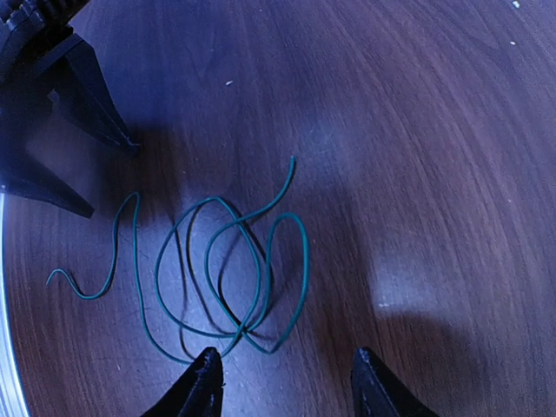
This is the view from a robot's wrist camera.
> Is the camera closer to the spot at pixel [474, 191] than to the spot at pixel [378, 360]?
No.
> If I'm looking through this camera, how far away is the spot at pixel [375, 343]? In m, please.
0.125
> what depth is the spot at pixel [257, 148] at
In m, please.
0.162
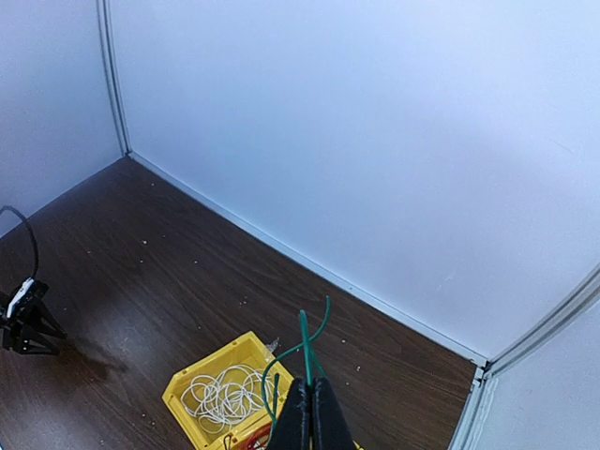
> Is the camera closer to the spot at pixel [459, 193] than to the spot at pixel [444, 319]?
Yes.
> If I'm looking through this camera, how far away is the spot at pixel [433, 389]? In m, please.
0.492
> what depth is the spot at pixel [172, 414] at
In m, please.
0.415
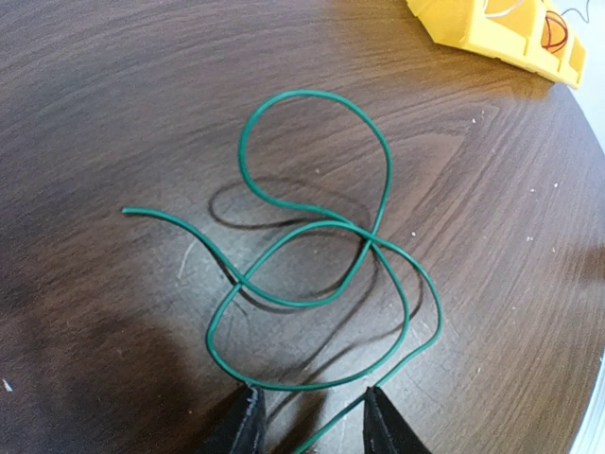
> Is the camera closer to the spot at pixel [92, 406] than to the spot at pixel [354, 215]?
Yes.
> If I'm looking through this camera, how far away is the spot at pixel [404, 149]? In m, please.
0.154
> what depth is the spot at pixel [268, 80] at
In m, please.
0.132
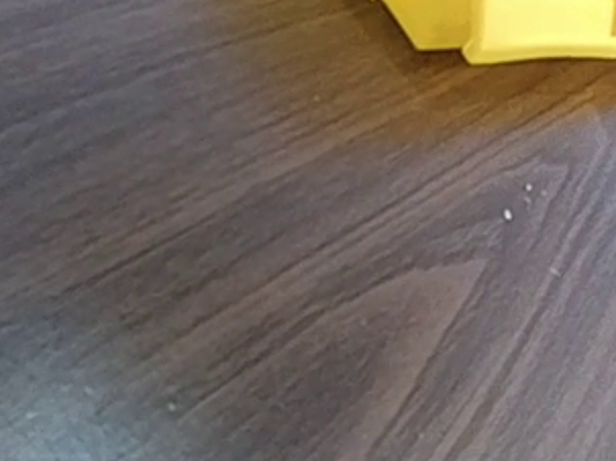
> Is the camera closer to the spot at pixel [25, 384] than to the spot at pixel [25, 188]?
Yes.
> If I'm looking through this camera, how far away is the spot at pixel [52, 131]? In m, please.
0.168
> what depth is the spot at pixel [11, 282] at
In m, please.
0.142
